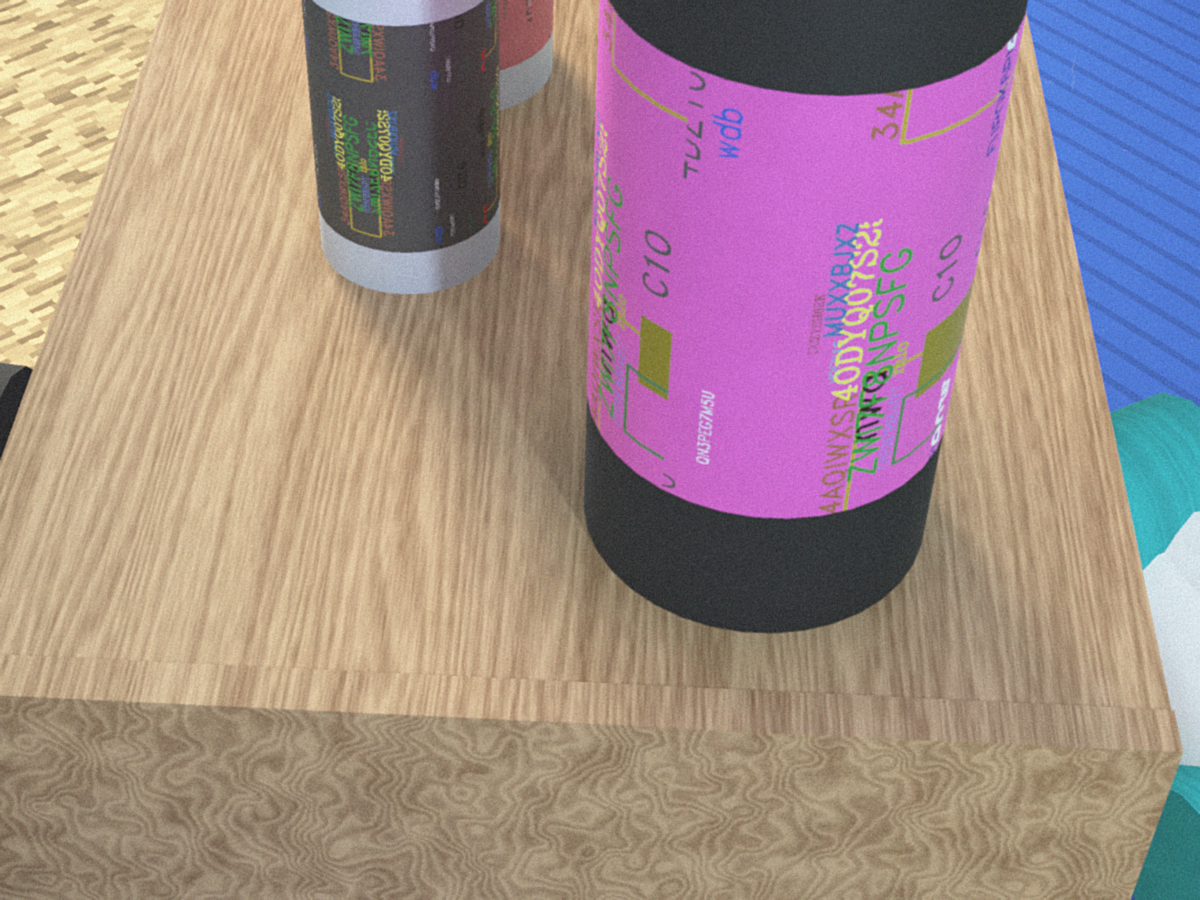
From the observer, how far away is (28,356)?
7.755 feet

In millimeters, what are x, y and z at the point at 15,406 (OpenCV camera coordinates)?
(-269, -20, 953)

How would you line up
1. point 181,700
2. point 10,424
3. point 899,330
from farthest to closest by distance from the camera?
point 10,424, point 181,700, point 899,330

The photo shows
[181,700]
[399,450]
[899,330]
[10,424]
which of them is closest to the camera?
[899,330]

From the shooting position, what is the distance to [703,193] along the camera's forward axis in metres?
0.419

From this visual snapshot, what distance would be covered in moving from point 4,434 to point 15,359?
58.00 inches

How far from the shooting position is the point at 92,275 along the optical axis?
594mm

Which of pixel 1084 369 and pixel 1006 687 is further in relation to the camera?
pixel 1084 369

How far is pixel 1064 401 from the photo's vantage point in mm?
566

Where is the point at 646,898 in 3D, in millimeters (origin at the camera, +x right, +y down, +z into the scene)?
(12, 114, 527)

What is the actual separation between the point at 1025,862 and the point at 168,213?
30.9 centimetres

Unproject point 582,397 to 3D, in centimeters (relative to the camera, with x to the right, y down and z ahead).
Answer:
(-0.5, -1.4, 56.2)

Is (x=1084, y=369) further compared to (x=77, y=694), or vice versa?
(x=1084, y=369)

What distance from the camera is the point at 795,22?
38.5 centimetres

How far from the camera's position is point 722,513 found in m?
0.476

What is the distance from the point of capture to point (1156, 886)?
0.784 m

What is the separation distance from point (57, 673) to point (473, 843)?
0.360ft

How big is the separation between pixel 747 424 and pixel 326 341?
16.4 cm

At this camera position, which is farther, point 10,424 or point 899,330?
point 10,424

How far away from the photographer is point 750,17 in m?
0.387

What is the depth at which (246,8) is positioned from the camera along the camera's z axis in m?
0.699

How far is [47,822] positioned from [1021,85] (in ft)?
1.262

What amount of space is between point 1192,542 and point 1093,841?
296mm
